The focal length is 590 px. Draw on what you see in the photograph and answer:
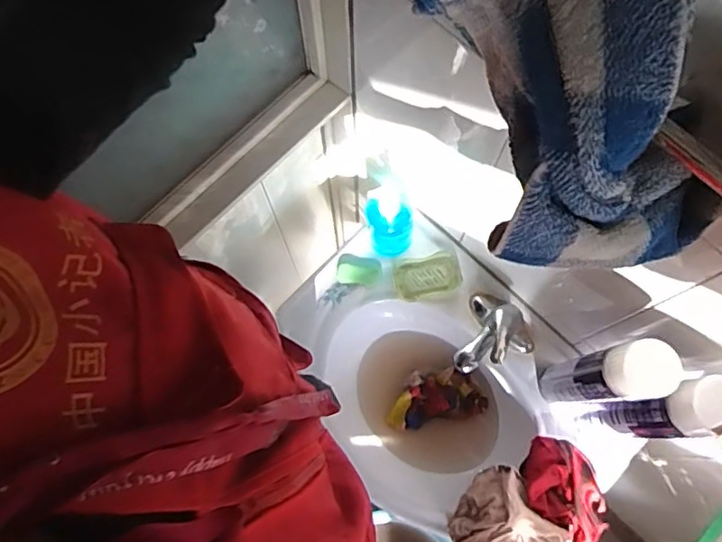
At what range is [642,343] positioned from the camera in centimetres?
62.0

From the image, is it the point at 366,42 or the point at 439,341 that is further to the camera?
the point at 439,341

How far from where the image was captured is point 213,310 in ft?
1.039

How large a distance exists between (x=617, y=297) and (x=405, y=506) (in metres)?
0.451

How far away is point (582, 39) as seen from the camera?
0.299 metres

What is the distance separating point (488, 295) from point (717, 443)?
0.386 meters

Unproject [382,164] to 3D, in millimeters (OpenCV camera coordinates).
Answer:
(35, -177, 991)

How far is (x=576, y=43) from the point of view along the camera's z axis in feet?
0.983

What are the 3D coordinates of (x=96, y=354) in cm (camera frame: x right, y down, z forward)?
(-10.8, 3.4, 24.2)

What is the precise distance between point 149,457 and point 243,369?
89 mm

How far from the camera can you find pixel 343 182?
3.925 ft

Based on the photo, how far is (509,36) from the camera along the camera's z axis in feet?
1.072

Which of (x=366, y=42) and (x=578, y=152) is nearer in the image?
(x=578, y=152)

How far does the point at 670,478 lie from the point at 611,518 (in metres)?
0.631

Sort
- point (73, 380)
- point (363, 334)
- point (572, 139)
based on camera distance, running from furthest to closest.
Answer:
point (363, 334) → point (572, 139) → point (73, 380)

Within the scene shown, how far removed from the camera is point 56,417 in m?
0.227

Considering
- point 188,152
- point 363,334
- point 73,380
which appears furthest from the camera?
point 363,334

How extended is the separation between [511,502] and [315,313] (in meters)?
0.413

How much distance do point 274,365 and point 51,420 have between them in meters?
0.148

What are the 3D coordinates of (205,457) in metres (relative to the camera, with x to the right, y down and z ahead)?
(-0.069, 0.082, 0.262)

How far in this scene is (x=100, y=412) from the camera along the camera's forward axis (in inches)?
9.45

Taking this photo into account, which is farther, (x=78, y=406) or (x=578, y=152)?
(x=578, y=152)

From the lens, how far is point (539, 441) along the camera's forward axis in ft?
2.935
